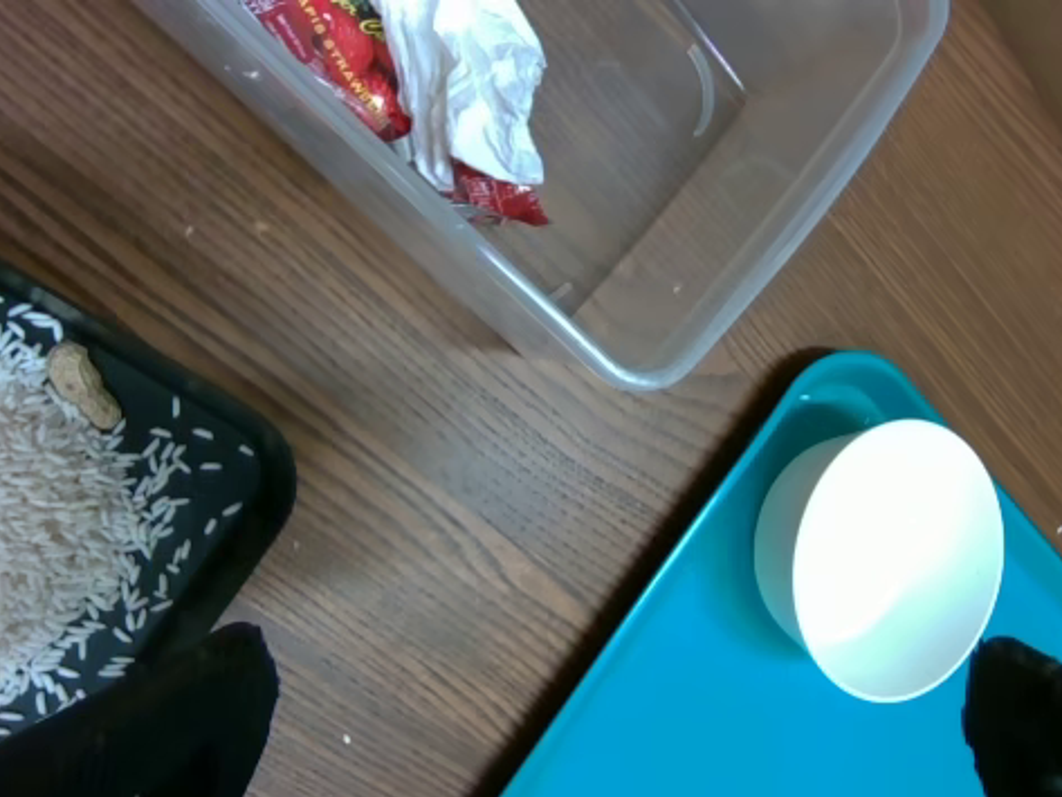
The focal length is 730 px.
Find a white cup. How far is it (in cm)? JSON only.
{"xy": [881, 524], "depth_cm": 34.4}
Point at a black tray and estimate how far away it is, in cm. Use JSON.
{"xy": [149, 382], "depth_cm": 22.8}
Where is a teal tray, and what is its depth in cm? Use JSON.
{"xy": [701, 721], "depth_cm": 32.4}
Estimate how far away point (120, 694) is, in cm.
7.0
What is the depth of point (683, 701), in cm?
31.9
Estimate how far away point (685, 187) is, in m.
0.32
